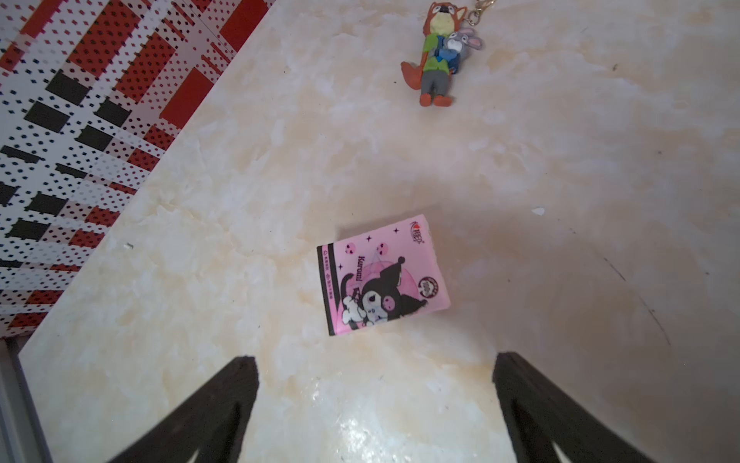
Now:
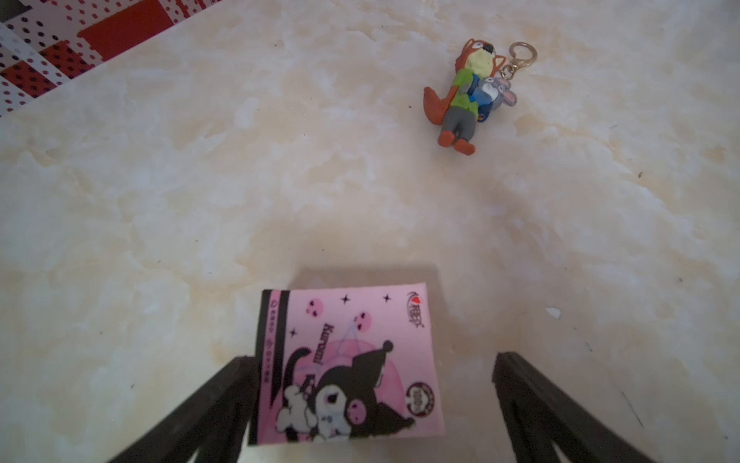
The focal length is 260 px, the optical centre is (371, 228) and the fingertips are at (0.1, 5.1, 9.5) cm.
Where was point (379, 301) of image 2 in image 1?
[391, 233]
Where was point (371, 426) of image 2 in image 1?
[399, 310]
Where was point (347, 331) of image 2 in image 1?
[373, 257]
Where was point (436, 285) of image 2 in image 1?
[439, 216]
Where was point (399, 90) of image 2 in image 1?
[384, 71]
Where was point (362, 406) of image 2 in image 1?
[391, 299]
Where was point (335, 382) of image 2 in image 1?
[372, 288]
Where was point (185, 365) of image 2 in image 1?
[285, 308]
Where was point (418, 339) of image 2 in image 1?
[421, 251]
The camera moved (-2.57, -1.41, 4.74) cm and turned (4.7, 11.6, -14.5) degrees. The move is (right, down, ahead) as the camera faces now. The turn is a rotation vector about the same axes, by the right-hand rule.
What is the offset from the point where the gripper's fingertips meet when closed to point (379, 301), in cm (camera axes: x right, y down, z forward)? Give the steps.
Match in image 1: (391, 233)
Lens distortion: small, but non-square pixels can throw off triangulation
Estimated depth ≈ 11.1 cm
Right of the camera ≈ 0.4 cm
Down from the camera ≈ 2.9 cm
From the fingertips = (right, down, depth) - fingertips = (0.4, 2.9, 11.1) - (0.1, 5.1, 9.5) = (0.3, -2.2, 1.6) cm
If I closed now, would that point be between the fingertips? no
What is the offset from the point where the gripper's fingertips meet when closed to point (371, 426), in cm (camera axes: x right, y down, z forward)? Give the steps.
Match in image 1: (399, 310)
Lens distortion: small
Corrected for the turn = (399, 310) rotated by (-4.7, -11.6, 14.5) degrees = (322, 332)
Shift in y = 332 - 426 = -94 px
Pixels from centre = 332 - 228 = 104 px
Depth = (focal length · move down - pixels from centre · move ahead) / shift = (260 · (-1.41) - 104 · 4.74) / (-94) = (-366.6 - 492.96) / (-94) = -859.56 / (-94) = 9.1 cm
Right of the camera ≈ 0.0 cm
Down from the camera ≈ 6.5 cm
From the fingertips = (right, down, depth) - fingertips = (0.0, 6.5, 9.1) - (0.1, 5.1, 9.5) = (-0.1, 1.4, -0.4) cm
If I closed now, would that point be between the fingertips? maybe
